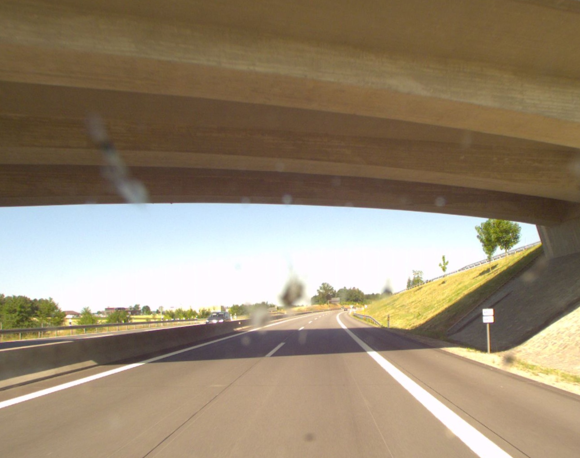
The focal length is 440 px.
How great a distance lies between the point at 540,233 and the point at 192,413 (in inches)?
1158

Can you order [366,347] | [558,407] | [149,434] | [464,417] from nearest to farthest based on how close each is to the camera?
[149,434] → [464,417] → [558,407] → [366,347]

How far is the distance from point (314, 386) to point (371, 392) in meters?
1.20

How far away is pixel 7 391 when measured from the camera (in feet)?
28.1

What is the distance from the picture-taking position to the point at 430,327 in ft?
104

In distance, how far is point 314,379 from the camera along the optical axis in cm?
909

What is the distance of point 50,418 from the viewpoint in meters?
6.19

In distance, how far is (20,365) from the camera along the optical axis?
949 centimetres

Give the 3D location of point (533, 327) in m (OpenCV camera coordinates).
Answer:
(10.81, 4.27, 18.26)

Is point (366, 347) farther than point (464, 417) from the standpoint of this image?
Yes

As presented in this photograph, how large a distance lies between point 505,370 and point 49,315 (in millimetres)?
82247

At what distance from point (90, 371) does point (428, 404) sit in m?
8.87

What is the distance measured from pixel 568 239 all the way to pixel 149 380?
86.5 ft

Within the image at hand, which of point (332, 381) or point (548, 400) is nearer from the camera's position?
point (548, 400)

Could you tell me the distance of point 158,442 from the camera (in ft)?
15.6

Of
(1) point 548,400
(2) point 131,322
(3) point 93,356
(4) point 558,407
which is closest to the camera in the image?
(4) point 558,407

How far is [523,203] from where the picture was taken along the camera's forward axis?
25.5m

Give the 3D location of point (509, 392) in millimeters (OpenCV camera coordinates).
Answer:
(3918, 2856, 7199)

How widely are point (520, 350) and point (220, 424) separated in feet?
49.7

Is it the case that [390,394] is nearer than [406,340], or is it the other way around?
[390,394]

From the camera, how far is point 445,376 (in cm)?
908

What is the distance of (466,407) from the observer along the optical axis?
240 inches

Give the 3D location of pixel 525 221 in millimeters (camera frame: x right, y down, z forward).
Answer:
(14797, -381, 27048)
